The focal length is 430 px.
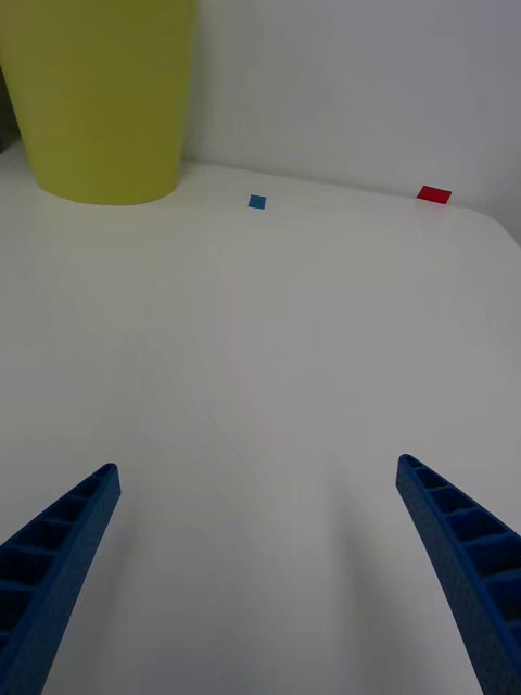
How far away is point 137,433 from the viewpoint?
0.761 ft

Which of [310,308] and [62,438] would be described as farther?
[310,308]

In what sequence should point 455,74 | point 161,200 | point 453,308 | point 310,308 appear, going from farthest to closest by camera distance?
point 455,74 → point 161,200 → point 453,308 → point 310,308

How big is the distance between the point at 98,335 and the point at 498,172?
0.57m

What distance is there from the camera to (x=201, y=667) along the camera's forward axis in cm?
15.8

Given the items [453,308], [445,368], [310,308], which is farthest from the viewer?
[453,308]

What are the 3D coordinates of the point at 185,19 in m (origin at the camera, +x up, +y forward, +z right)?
(0.290, 0.368, -0.062)

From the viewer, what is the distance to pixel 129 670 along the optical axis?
0.15 m

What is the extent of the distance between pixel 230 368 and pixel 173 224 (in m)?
0.21

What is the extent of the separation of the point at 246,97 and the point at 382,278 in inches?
11.85

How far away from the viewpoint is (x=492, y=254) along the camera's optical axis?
49.3cm

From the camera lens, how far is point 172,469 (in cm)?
21.9

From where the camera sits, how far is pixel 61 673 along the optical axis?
15.0cm

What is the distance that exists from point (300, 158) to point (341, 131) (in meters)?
0.06

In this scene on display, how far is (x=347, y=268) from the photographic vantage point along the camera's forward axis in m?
0.41

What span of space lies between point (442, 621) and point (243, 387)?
15.7 centimetres

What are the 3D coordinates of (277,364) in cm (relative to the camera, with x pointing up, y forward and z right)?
(-0.9, 29.2, 1.4)

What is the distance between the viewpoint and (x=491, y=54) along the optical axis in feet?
1.59

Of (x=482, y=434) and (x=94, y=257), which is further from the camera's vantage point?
(x=94, y=257)

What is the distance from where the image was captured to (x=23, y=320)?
0.936 ft

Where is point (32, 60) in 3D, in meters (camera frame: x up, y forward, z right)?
(0.238, 0.346, -0.184)

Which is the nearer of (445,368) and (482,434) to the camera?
(482,434)

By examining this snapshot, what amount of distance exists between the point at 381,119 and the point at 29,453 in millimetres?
546
